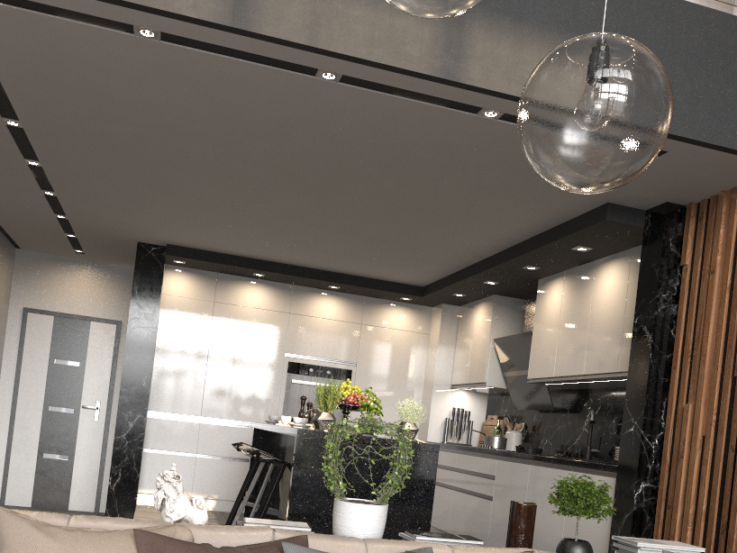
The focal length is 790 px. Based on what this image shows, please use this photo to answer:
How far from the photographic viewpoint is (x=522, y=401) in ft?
22.5

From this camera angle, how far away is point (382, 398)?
799cm

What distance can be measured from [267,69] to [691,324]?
2553 millimetres

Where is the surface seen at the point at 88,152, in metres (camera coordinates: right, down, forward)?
(-1.67, -0.72, 4.93)

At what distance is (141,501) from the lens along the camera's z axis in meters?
7.25

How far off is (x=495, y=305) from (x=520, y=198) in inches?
99.7

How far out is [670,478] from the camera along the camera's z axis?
13.6 feet

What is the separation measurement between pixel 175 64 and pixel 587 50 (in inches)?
106

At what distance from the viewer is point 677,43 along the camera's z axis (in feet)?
12.2

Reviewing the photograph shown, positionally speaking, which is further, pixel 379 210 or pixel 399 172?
pixel 379 210

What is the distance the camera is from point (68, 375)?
8253 mm

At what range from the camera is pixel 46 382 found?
26.9 feet

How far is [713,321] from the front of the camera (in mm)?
4116

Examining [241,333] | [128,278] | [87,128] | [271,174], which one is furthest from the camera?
[128,278]

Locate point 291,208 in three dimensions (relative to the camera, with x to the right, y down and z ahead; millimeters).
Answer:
(-529, -453, 5605)

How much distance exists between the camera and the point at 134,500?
6.91 metres

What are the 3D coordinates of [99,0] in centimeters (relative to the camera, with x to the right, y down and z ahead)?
(-99, -99, 314)

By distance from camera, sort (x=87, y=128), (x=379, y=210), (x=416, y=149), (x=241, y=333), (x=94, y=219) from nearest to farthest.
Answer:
1. (x=416, y=149)
2. (x=87, y=128)
3. (x=379, y=210)
4. (x=94, y=219)
5. (x=241, y=333)

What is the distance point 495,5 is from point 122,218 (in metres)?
3.93

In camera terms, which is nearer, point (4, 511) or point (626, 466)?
point (4, 511)

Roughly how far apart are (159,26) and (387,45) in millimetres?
892

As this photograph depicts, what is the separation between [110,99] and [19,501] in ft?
18.0

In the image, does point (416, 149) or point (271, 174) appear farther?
point (271, 174)
